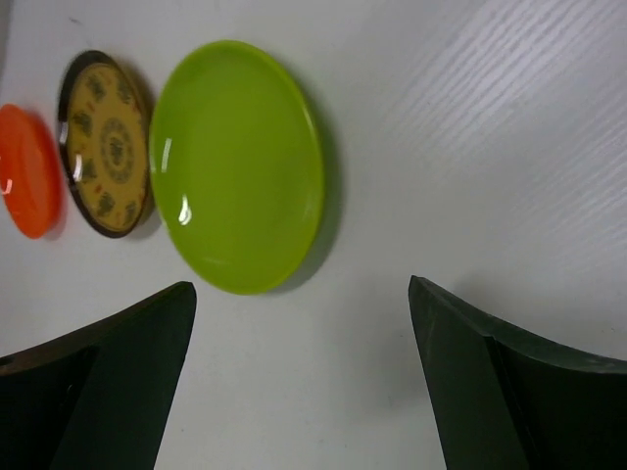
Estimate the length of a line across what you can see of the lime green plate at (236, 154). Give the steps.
Actual size ≈ 15.1 cm
Edge pixels: (230, 42), (243, 293)
Size in the image = √((243 - 230)² + (293 - 42)²) = 251 px
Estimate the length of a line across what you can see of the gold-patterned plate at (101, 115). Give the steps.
Actual size ≈ 15.5 cm
Edge pixels: (100, 52), (106, 235)
Size in the image = √((106 - 100)² + (235 - 52)²) = 183 px
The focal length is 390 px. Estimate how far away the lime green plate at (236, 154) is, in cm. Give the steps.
Distance from the camera = focal length × actual size / size in the image = 390 × 15.1 / 251 = 23.5 cm
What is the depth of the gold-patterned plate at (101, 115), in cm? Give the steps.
Distance from the camera = focal length × actual size / size in the image = 390 × 15.5 / 183 = 33.0 cm
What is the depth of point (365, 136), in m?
0.196
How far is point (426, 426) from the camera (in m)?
0.204
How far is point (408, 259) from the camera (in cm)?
19.4
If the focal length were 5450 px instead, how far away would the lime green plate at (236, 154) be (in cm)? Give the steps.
Distance from the camera = focal length × actual size / size in the image = 5450 × 15.1 / 251 = 327.9 cm
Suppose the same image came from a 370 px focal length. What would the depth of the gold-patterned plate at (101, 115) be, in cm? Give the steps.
Distance from the camera = focal length × actual size / size in the image = 370 × 15.5 / 183 = 31.3 cm
